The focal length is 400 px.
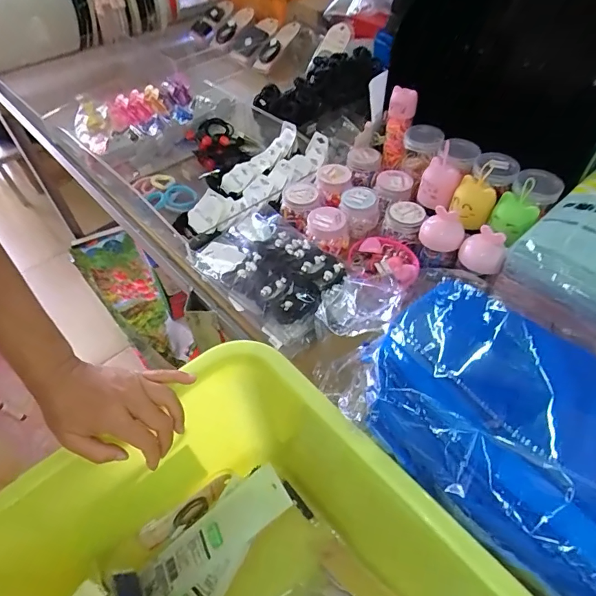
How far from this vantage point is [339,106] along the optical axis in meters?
0.79

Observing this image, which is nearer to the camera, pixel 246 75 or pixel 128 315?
pixel 246 75

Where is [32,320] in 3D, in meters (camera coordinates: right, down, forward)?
(-0.236, 0.020, 0.358)

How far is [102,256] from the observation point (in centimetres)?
136.8

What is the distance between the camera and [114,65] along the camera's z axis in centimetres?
104.0

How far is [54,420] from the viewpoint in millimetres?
360

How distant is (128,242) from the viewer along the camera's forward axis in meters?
1.41

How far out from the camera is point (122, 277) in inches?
50.99

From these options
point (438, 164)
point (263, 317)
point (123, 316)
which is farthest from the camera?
point (123, 316)

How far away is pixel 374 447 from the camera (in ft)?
1.20

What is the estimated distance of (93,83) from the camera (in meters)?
1.02

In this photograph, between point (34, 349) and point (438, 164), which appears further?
point (438, 164)

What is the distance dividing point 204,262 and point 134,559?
41.3 cm

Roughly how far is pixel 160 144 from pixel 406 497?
2.171ft

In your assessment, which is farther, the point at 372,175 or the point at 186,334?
the point at 186,334

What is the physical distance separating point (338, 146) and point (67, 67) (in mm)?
820

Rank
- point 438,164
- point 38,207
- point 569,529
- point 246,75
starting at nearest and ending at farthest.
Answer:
point 569,529 → point 438,164 → point 246,75 → point 38,207

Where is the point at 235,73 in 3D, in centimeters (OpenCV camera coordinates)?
(-16.3, -58.8, 105.7)

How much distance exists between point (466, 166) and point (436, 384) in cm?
32.8

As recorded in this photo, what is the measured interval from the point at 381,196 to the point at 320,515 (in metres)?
0.46

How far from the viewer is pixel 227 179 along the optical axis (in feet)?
2.14

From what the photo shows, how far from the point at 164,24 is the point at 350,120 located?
2.412 feet

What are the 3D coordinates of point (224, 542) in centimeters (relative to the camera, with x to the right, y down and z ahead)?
(-9.7, 32.1, 52.8)
